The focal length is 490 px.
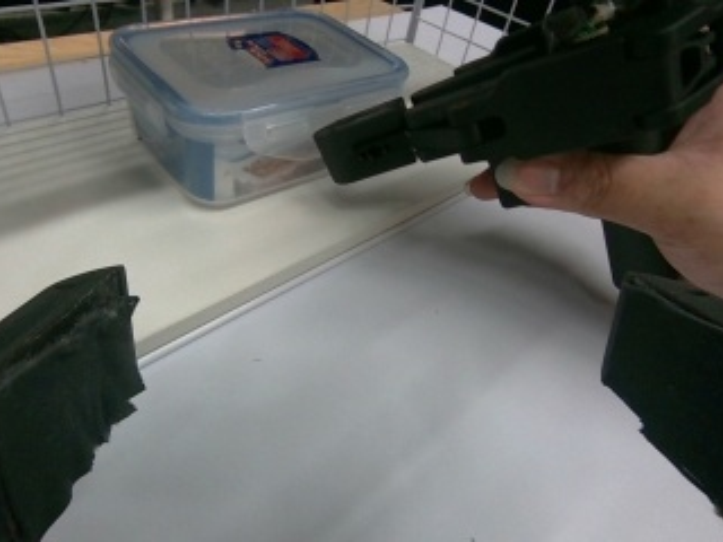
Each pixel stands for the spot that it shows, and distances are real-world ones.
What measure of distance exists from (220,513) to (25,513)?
0.09m

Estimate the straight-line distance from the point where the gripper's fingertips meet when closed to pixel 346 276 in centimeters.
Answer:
11.3

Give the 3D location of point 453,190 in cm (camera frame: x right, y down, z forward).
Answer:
(5.0, -4.5, 27.7)

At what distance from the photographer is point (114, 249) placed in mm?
188

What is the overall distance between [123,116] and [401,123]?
16.1 cm

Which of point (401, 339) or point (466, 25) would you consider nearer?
point (401, 339)

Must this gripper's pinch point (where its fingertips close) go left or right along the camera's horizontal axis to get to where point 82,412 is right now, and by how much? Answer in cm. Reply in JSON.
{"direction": "left", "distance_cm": 4.4}

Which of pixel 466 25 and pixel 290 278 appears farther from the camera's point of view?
pixel 466 25

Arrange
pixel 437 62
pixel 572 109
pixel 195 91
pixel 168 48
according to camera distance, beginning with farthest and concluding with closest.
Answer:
pixel 437 62, pixel 168 48, pixel 195 91, pixel 572 109

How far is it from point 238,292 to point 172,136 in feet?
0.23

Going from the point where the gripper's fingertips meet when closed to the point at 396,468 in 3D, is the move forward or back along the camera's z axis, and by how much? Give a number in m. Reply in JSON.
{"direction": "forward", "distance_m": 0.052}

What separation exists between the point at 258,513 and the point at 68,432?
93 mm

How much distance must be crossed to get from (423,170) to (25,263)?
0.20m

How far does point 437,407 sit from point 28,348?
150 mm

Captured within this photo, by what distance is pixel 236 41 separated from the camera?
222mm

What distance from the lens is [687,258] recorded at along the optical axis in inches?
6.93

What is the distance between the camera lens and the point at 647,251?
0.648 ft

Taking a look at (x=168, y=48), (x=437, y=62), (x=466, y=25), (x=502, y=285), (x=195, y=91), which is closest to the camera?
(x=195, y=91)

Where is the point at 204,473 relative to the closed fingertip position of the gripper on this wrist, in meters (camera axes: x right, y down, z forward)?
(-0.051, 0.057, 0.037)

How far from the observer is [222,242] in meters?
0.20

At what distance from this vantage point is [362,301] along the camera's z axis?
21.6 centimetres

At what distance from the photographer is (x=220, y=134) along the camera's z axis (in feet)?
0.61

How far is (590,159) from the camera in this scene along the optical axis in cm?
17.1

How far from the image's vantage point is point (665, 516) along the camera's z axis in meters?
0.17

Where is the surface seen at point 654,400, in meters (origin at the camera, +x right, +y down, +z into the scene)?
(0.048, 0.022, 0.085)

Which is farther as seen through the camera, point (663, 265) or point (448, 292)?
point (448, 292)

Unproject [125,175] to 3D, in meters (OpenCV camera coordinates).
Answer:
(-0.112, -0.045, 0.222)
